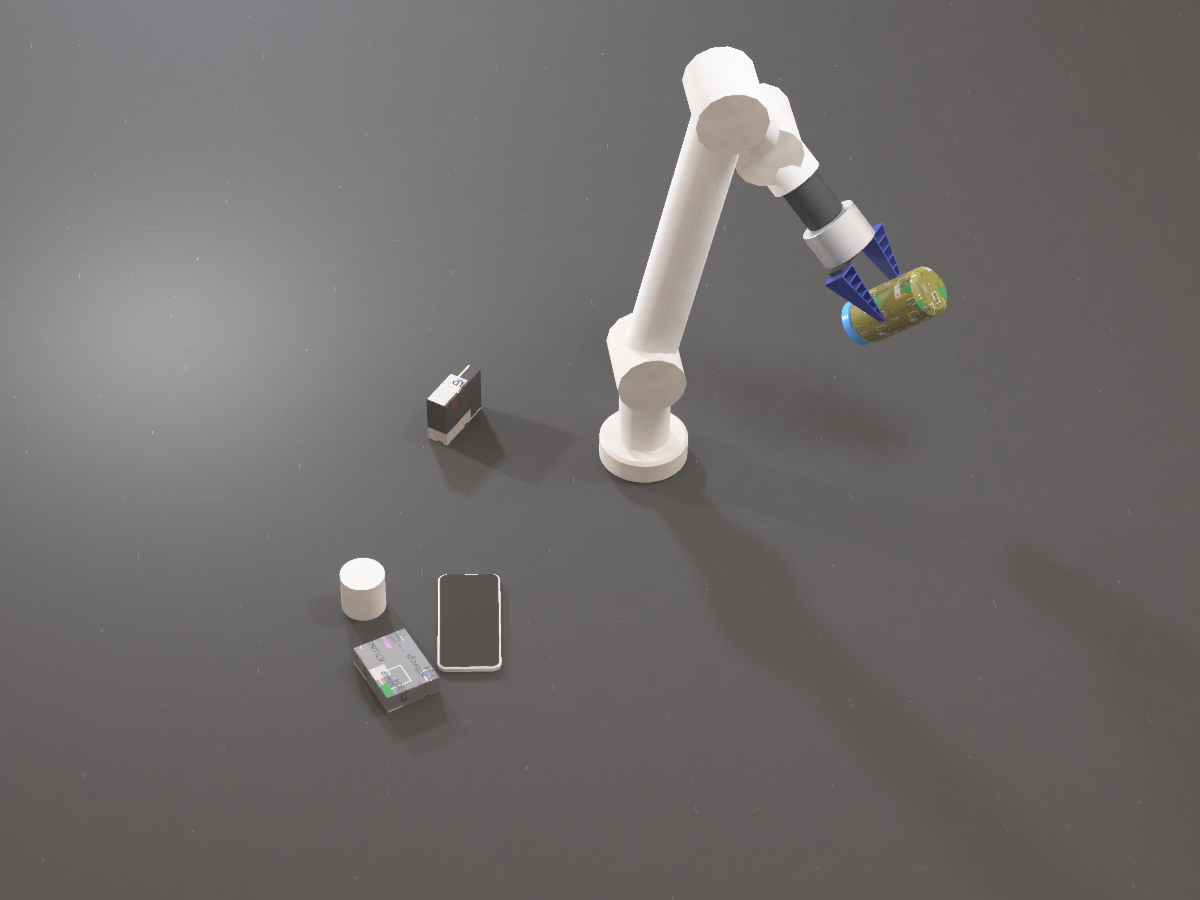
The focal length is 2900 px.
distance from camera to the cylinder near (363,589) ... 3.4 metres
the jar near (897,306) range from camera ... 3.5 metres
depth reading for the box near (454,403) ... 3.6 metres
Euclidean distance the jar near (897,306) to the box near (454,403) ... 0.6 metres
true distance point (603,444) to point (349,611) ... 0.4 metres
point (643,307) distance from lens ... 3.5 metres
est. distance point (644,264) to point (346,633) ... 0.8 metres
Euclidean point (401,703)–point (643,307) ... 0.6 metres
